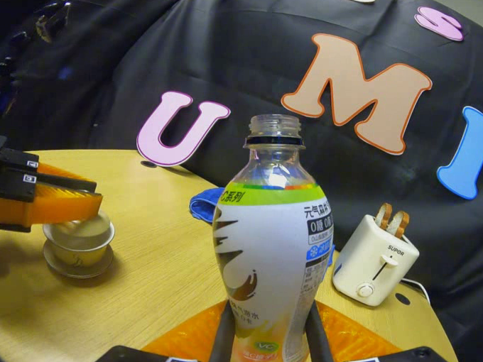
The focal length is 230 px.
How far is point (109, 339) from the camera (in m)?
0.148
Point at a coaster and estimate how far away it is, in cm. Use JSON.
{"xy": [93, 270], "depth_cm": 21.1}
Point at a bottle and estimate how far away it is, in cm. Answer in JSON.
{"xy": [273, 229], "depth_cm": 9.1}
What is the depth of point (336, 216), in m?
0.677
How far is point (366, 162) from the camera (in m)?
0.601
